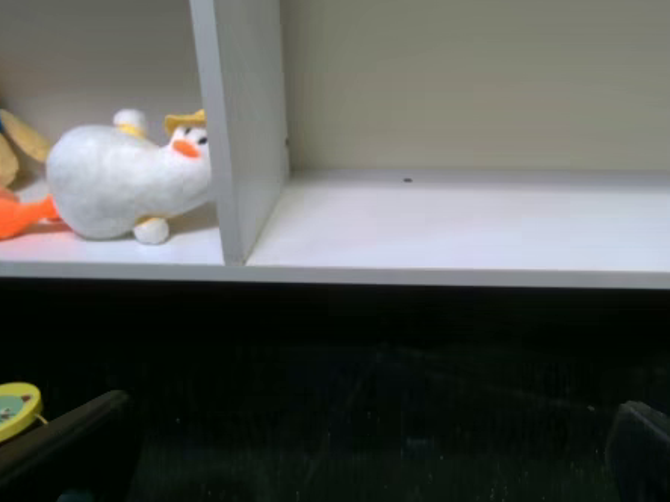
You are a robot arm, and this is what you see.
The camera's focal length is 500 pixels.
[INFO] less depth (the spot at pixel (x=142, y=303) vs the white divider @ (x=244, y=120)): The white divider @ (x=244, y=120).
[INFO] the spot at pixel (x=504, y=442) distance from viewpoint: 12 inches.
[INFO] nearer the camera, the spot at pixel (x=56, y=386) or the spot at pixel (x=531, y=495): The spot at pixel (x=531, y=495).
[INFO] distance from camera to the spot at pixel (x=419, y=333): 16 inches.
